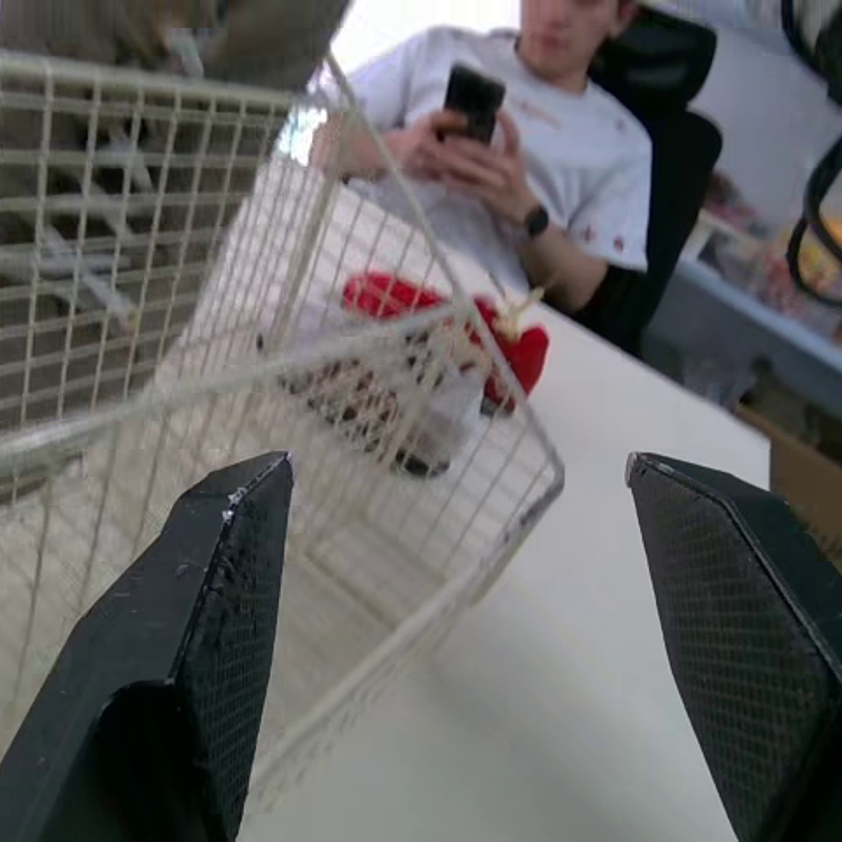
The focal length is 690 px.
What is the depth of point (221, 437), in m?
0.35
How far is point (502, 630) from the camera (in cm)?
33.7
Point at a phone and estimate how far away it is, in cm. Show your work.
Position in the image: (476, 95)
Endpoints: (445, 95), (498, 111)
Span in the image = sqrt((498 - 445)^2 + (111 - 95)^2) = 55 px
True span ≈ 6.4 cm
Distance from the camera = focal length * true span / span in the image = 690 * 6.4 / 55 = 80.3 cm
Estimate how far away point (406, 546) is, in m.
0.36
